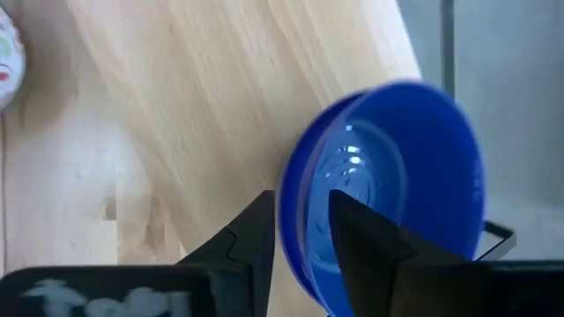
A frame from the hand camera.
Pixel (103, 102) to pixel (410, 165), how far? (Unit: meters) about 0.273 meters
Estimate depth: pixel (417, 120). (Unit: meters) about 0.158 meters
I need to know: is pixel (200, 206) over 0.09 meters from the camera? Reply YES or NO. YES
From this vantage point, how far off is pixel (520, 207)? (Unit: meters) about 1.554 meters
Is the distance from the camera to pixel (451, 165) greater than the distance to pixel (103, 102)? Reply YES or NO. NO
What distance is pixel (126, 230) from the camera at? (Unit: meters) about 0.278 meters
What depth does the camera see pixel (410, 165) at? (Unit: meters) about 0.176 meters
